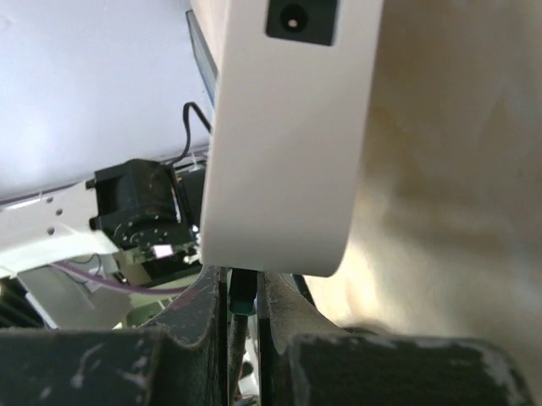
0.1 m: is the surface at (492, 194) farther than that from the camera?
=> No
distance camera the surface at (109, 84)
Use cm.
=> Roughly 59.0 cm
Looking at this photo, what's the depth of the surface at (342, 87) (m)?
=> Roughly 0.070 m
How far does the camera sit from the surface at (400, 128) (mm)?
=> Roughly 95 mm
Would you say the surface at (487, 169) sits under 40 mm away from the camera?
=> No
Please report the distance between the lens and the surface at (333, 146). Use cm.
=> Roughly 7.1 cm
